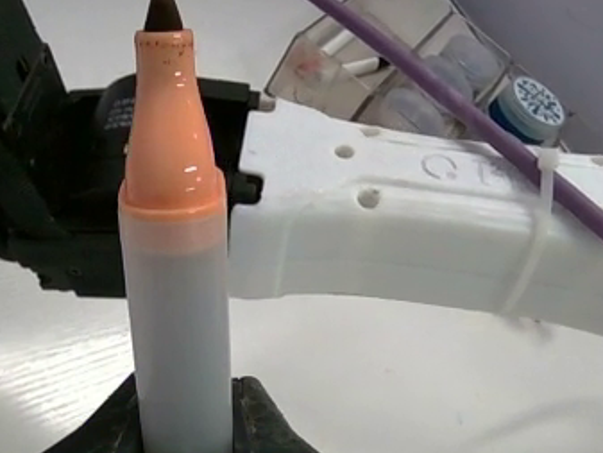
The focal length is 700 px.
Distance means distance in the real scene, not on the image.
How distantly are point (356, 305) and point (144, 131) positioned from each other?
0.46 meters

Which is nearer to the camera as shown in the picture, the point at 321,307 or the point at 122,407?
the point at 122,407

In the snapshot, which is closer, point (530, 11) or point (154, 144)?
point (154, 144)

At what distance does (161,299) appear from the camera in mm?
92

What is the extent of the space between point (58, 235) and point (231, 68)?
1.355ft

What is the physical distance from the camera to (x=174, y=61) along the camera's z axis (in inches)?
3.50

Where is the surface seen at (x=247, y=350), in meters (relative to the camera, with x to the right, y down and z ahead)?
(-0.036, 0.082, 0.461)

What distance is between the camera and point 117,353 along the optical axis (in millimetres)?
412

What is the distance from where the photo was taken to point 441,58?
0.69m

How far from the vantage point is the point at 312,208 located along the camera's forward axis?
241mm

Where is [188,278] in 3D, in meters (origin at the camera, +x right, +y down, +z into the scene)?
(-0.015, 0.007, 0.091)

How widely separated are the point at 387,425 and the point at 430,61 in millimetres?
354

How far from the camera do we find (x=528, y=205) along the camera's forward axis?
246mm

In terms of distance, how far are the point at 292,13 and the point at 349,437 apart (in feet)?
1.44

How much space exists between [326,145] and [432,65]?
1.485 ft

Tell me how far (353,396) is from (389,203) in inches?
10.66

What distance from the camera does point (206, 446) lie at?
10.1cm

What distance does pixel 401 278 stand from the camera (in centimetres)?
26.2

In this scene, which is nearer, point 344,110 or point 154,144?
point 154,144

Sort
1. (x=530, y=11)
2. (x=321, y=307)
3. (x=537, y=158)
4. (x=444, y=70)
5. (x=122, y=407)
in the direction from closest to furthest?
(x=122, y=407)
(x=537, y=158)
(x=321, y=307)
(x=444, y=70)
(x=530, y=11)

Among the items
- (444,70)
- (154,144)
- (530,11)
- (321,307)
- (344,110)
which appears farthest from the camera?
(530,11)

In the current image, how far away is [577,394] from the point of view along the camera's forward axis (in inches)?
23.61

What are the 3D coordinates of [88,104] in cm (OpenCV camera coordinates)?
(-8.2, -4.7, 26.9)
